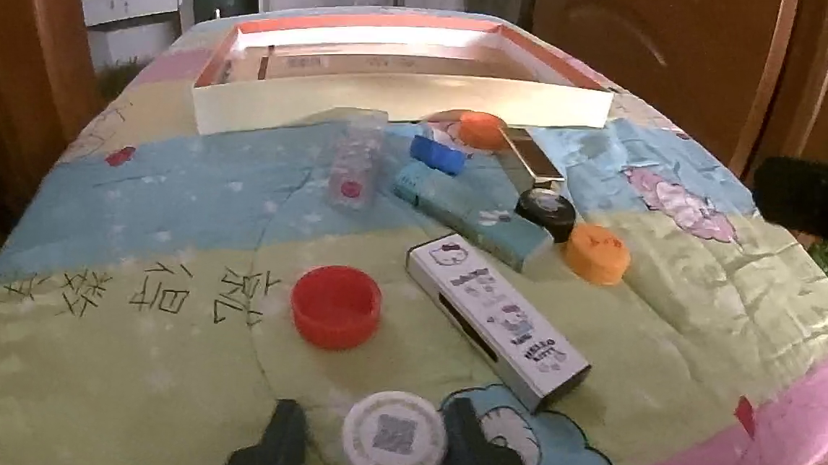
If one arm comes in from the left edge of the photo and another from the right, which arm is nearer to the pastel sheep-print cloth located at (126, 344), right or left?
Left.
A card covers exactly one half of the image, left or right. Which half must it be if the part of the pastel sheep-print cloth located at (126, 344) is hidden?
Left.
